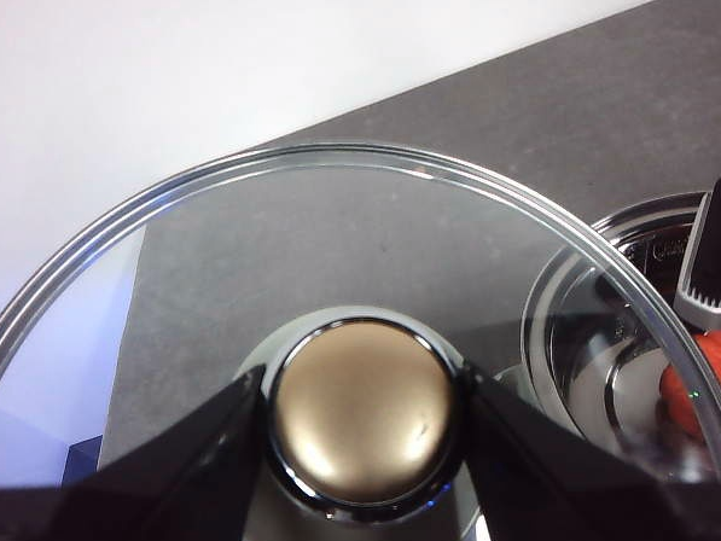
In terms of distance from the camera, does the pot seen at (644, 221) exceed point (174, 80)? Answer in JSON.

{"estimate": false}

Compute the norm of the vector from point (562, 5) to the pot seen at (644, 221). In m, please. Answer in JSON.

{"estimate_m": 0.494}

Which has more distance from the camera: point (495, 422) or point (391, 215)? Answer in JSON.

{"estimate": "point (391, 215)"}

